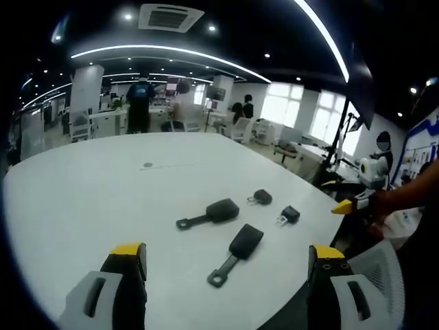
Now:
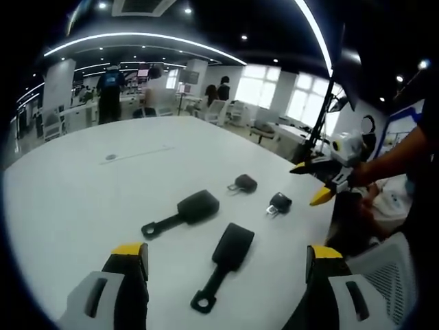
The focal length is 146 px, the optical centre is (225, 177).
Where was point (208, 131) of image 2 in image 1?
[233, 149]
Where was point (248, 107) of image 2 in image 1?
[273, 126]
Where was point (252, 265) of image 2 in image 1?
[259, 258]
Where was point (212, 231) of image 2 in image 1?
[231, 229]
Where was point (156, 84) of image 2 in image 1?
[184, 98]
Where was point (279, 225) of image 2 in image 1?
[287, 231]
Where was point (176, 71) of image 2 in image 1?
[203, 86]
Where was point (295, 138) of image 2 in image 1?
[316, 158]
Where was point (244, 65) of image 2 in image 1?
[268, 83]
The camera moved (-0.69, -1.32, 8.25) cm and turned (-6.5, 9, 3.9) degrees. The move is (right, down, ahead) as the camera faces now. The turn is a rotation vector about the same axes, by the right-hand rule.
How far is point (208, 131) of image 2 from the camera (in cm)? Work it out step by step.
In image 1: (233, 149)
Lens distortion: small
With the camera's turn undone = (233, 149) rotated by (6.5, -9, -3.9) degrees = (207, 131)
Shift in x = 207 - 208 = -1 px, too small to triangulate
Estimated depth: about 81.6 cm
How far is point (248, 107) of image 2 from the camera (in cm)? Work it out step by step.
In image 1: (273, 126)
Lens distortion: too large to triangulate
Estimated depth: about 489.8 cm
